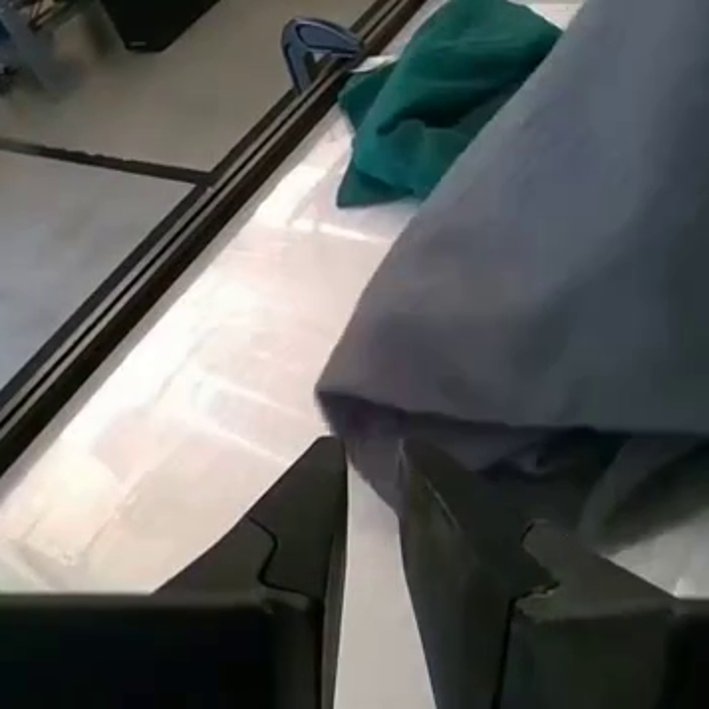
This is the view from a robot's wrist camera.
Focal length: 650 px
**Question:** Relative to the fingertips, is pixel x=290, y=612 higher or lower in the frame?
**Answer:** lower

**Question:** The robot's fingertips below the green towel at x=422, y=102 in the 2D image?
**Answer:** yes

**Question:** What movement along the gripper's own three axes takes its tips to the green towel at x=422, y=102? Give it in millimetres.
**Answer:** right: 62mm; up: 70mm; forward: 398mm

